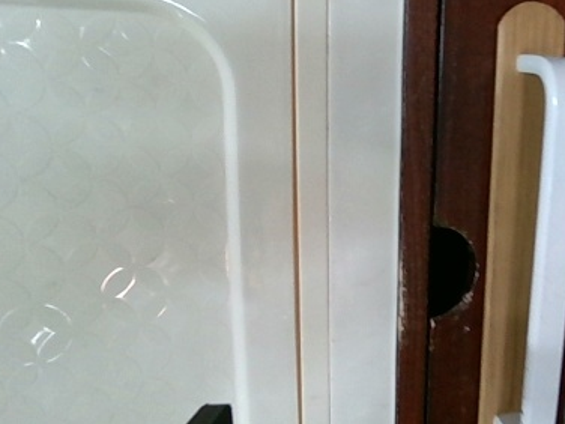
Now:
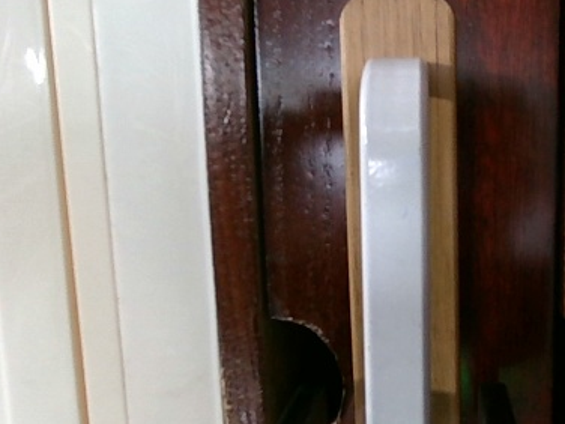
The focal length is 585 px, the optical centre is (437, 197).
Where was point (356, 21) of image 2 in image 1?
[511, 27]
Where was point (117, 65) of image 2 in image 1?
[341, 44]
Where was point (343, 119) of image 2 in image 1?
[495, 91]
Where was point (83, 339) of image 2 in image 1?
[294, 249]
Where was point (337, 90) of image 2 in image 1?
[492, 72]
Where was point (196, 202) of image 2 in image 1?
[388, 145]
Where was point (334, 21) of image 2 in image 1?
[492, 25]
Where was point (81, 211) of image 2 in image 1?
[303, 152]
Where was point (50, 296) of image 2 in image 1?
[271, 218]
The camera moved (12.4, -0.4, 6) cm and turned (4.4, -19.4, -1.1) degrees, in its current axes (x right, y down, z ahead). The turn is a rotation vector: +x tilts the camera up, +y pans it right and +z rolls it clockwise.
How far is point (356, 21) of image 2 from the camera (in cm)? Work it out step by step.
Same point in image 1: (511, 27)
Lens distortion: small
Corrected for the turn = (511, 27) rotated by (-4.4, 19.4, 1.1) degrees = (729, 63)
Parallax in x = 729 - 356 = 373 px
Pixels from centre = 729 - 437 = 292 px
Depth = (focal length · move right - pixels from centre · move ahead) / parallax = (585 · 12.4 - 292 · 6) / 373 = (7254 - 1752) / 373 = 5502 / 373 = 14.8 cm
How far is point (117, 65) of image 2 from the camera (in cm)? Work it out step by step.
Same point in image 1: (341, 44)
Lens distortion: small
Corrected for the turn = (341, 44) rotated by (-4.4, 19.4, 1.1) degrees = (544, 91)
Parallax in x = 544 - 117 = 427 px
Pixels from centre = 544 - 437 = 107 px
Depth = (focal length · move right - pixels from centre · move ahead) / parallax = (585 · 12.4 - 107 · 6) / 427 = (7254 - 642) / 427 = 6612 / 427 = 15.5 cm
